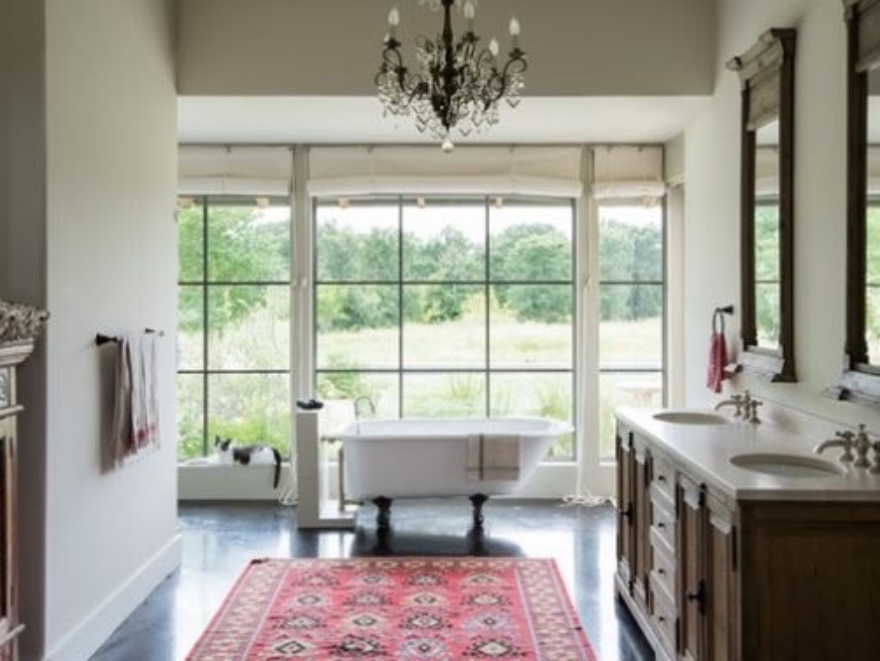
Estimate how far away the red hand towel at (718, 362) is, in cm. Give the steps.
Edge pixels: (719, 332), (715, 393)
True size ≈ 32.6 cm
Apparent size = sqrt((719 - 715)^2 + (393 - 332)^2) = 61 px
Focal length ≈ 800 px
Depth = focal length * true size / apparent size = 800 * 32.6 / 61 = 427.5 cm
